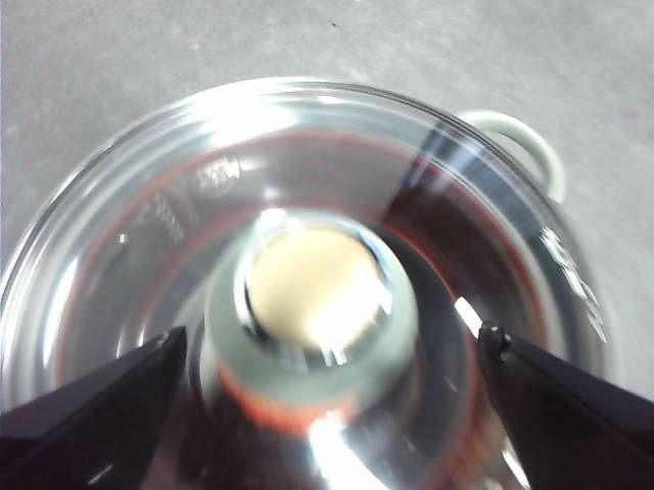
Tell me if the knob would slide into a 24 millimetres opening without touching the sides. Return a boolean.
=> false
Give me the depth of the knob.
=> about 136 millimetres
